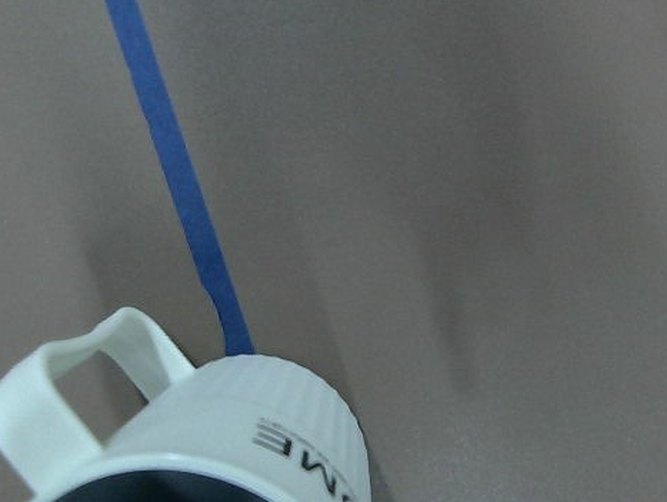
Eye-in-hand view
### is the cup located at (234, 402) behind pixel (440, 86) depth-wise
No.

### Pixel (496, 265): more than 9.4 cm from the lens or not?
Yes.

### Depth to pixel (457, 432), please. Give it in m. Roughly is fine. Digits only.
0.22

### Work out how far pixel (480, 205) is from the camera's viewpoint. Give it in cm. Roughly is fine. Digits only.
21

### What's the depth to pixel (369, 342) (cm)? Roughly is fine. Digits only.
22

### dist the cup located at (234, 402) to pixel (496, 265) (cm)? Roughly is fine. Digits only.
10

